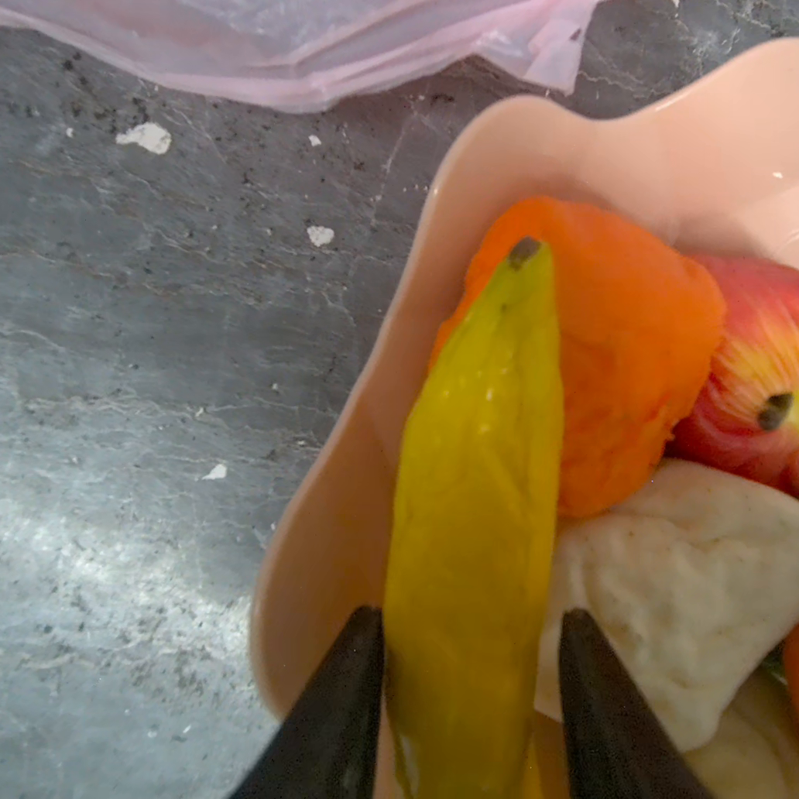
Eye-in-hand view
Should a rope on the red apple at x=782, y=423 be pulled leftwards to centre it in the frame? Yes.
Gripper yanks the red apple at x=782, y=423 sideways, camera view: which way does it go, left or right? Left.
